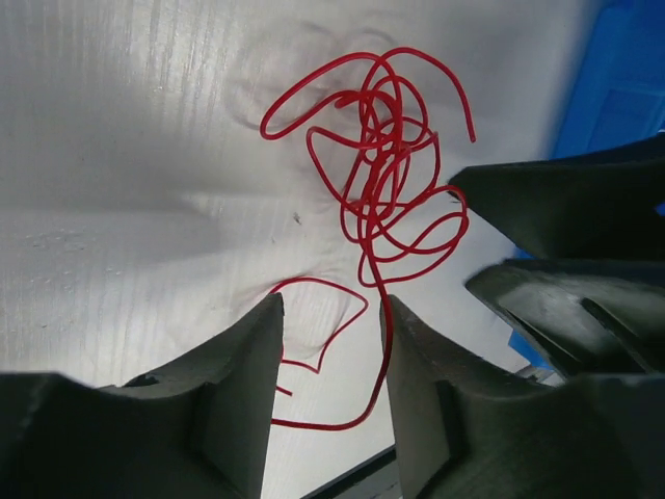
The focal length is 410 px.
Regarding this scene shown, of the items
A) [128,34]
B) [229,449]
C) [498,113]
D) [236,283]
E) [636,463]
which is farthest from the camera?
[498,113]

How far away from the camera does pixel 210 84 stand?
12.1 centimetres

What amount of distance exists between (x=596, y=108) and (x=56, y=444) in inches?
11.38

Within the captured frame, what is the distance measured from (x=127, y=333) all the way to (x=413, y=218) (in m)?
0.150

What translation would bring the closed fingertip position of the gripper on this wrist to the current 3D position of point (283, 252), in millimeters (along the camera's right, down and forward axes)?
(-21, -19, 28)

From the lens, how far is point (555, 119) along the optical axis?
262 millimetres

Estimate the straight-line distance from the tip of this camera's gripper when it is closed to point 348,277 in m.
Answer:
0.069

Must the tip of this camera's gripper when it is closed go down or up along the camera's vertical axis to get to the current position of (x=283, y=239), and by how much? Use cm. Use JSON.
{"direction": "up", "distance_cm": 2.4}

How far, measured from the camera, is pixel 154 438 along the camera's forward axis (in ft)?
0.163

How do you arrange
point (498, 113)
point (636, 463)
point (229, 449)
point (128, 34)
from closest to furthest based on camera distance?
point (636, 463) < point (229, 449) < point (128, 34) < point (498, 113)

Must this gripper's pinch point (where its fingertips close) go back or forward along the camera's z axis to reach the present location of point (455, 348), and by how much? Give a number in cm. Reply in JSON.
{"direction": "back", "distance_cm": 5.6}

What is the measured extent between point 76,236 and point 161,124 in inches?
1.67

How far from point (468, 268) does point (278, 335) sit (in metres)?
0.214

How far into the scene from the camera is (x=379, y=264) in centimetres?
23.0

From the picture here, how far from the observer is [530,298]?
13.1 centimetres

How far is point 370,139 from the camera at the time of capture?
0.169 meters

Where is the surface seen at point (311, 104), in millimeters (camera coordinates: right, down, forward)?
(-9, -54, 146)

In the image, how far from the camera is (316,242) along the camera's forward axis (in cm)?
18.8

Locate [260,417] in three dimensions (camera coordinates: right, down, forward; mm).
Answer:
(-18, 39, 99)

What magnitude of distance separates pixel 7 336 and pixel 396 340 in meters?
0.119

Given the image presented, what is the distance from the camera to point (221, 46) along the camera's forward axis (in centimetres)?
11.7

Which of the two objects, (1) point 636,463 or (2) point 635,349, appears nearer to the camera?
(1) point 636,463

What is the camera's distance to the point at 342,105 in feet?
0.502

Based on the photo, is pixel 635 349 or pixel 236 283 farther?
pixel 236 283

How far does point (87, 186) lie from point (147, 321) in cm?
5.9

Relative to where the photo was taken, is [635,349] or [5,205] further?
[635,349]

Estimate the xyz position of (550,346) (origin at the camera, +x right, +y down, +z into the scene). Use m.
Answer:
(0.076, 0.032, 0.143)
